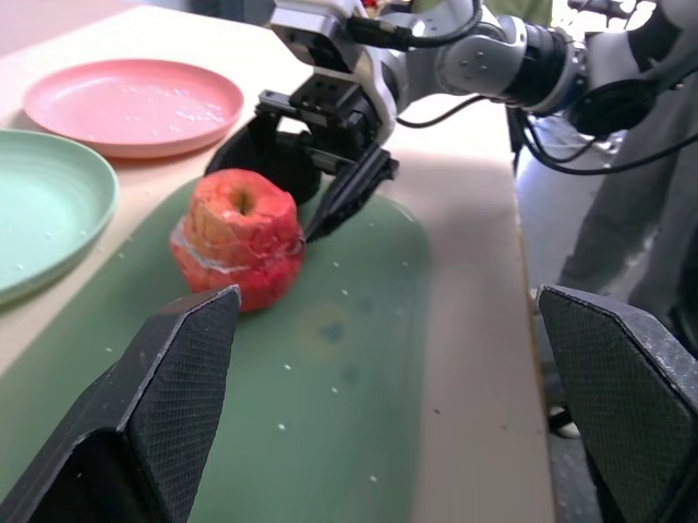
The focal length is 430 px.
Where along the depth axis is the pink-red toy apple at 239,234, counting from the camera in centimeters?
21.7 cm
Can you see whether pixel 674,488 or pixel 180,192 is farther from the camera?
Pixel 180,192
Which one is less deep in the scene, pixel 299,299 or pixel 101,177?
Pixel 299,299
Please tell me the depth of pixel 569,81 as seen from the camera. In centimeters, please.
32.7 cm
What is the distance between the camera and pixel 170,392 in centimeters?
6.6 cm
